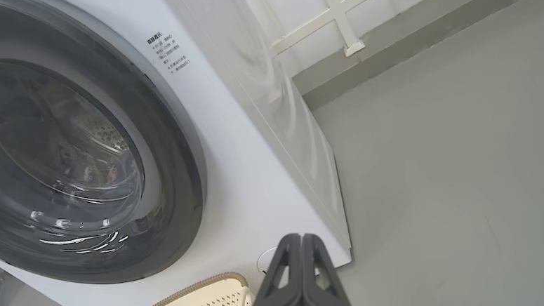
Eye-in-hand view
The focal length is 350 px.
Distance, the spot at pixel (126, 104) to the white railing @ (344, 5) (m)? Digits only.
0.894
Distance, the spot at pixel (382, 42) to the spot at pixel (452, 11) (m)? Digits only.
0.221
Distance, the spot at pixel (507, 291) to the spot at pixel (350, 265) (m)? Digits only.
0.252
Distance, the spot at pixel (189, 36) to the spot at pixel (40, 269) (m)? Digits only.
0.476
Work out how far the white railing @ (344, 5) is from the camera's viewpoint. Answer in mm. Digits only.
1104
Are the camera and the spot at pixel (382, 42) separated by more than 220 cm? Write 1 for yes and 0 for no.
0
